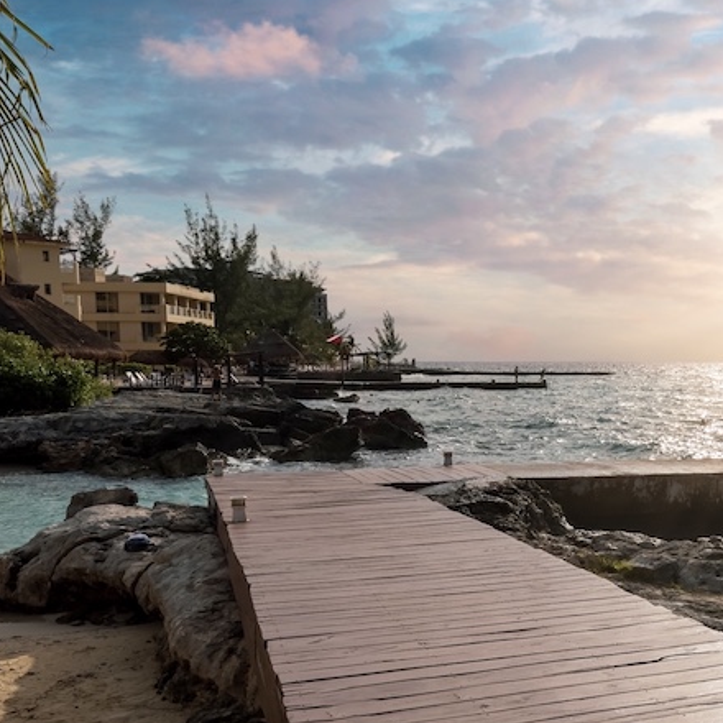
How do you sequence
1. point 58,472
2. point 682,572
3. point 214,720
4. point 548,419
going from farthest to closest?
point 548,419
point 58,472
point 682,572
point 214,720

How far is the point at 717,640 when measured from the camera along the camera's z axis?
4368mm

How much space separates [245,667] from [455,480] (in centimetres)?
539

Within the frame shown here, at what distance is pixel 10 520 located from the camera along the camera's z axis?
46.6 feet

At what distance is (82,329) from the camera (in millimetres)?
45764

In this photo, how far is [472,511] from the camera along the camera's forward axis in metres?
9.12

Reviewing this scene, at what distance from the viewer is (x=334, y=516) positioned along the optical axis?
809cm

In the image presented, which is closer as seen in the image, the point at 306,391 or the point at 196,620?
the point at 196,620

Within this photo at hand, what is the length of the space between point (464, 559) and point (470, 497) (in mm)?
3285

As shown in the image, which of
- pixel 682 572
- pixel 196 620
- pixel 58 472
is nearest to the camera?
pixel 196 620

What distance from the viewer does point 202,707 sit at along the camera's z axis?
16.6 ft

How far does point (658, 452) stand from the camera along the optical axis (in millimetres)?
33495

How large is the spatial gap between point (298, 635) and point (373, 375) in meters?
72.3

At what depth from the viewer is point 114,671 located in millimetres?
6065

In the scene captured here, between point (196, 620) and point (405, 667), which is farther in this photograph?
point (196, 620)

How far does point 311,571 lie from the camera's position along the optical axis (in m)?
5.82

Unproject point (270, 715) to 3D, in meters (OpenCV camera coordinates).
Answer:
(-0.46, 1.78, 4.14)

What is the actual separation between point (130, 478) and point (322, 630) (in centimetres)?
1687

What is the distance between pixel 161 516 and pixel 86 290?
170ft

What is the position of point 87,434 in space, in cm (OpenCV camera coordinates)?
(-740, 200, 2259)

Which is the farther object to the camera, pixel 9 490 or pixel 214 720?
pixel 9 490

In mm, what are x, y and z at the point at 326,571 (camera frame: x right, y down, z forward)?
(-248, 1467, 5842)

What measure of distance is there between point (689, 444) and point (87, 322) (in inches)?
1564
